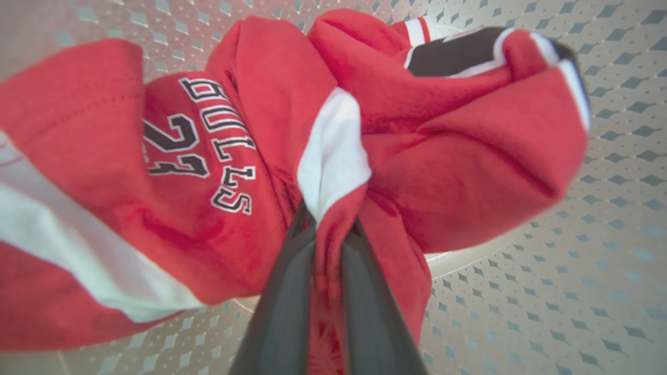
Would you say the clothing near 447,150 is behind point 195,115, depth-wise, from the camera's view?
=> no
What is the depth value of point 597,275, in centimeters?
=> 12.9 cm, roughly.
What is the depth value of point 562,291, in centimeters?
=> Roughly 13.6 cm from the viewpoint.
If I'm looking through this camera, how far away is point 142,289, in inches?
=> It's roughly 3.2 in from the lens.
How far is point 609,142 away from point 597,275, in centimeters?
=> Around 7.3 cm, point to point.
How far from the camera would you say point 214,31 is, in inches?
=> It's about 5.0 in away.
